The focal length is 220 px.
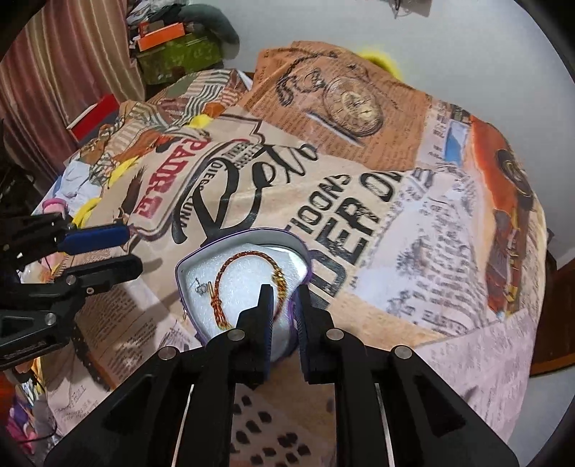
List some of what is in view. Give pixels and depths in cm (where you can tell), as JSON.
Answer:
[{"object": "red-and-gold braided bracelet", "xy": [230, 266]}, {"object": "purple heart-shaped tin", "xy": [187, 259], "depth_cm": 15.9}]

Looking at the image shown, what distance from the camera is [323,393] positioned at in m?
0.115

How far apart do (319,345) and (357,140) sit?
374 mm

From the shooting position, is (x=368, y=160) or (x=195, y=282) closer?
(x=195, y=282)

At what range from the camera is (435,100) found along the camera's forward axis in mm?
427

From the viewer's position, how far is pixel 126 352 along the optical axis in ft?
0.452

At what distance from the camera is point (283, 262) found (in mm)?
163

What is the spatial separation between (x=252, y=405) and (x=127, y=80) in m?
1.821

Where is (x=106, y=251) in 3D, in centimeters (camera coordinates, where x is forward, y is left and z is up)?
(19.2, 19.4, -1.6)

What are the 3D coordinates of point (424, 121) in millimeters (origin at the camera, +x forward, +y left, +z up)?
(392, -343, 276)

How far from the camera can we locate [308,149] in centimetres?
34.3

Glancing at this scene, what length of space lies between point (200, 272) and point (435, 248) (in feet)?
0.720

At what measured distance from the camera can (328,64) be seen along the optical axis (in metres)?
0.339

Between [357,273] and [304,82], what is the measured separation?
0.363m

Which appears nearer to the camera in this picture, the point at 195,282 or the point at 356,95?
the point at 195,282

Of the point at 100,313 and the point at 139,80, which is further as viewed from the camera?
the point at 139,80

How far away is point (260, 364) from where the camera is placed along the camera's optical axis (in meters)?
0.068

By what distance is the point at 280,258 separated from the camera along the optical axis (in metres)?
0.165
